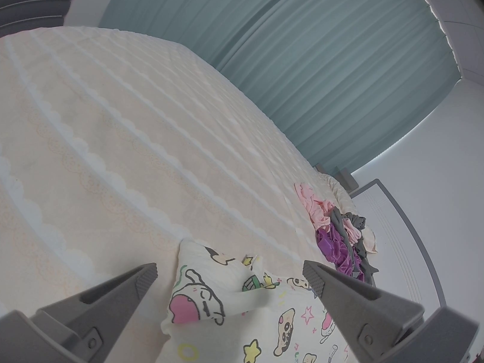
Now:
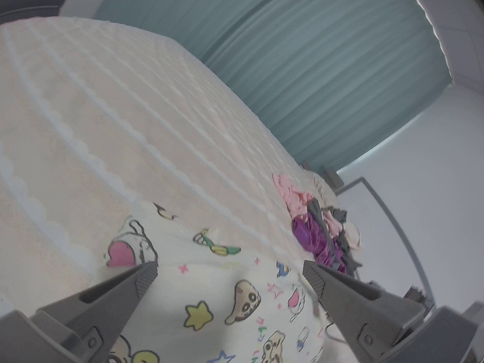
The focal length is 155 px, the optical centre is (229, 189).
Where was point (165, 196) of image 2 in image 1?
[209, 227]
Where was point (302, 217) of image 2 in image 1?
[325, 228]
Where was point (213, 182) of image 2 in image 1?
[248, 203]
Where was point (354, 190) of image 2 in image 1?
[369, 192]
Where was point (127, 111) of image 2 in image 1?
[157, 133]
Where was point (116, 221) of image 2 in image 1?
[169, 262]
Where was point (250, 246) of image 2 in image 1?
[284, 266]
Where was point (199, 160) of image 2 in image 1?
[233, 181]
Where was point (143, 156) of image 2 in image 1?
[182, 184]
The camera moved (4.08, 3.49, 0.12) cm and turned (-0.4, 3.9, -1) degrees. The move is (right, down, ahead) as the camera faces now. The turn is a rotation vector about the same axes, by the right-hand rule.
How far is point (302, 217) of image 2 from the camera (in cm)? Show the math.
In image 1: (325, 228)
Lens distortion: too large to triangulate
Depth by eye ≈ 44.5 cm
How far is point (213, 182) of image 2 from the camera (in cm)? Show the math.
In image 1: (248, 203)
Lens distortion: small
Without the rotation = (248, 203) rotated by (0.4, -3.9, 1) degrees = (237, 202)
Parallax in x = 237 - 213 = 24 px
Pixels from centre = 237 - 229 = 8 px
Depth = (focal length * move right - pixels from centre * move ahead) / parallax = (155 * 4.08 - 8 * 0.12) / 24 = (632.4 - 0.96) / 24 = 631.44 / 24 = 26.3 cm
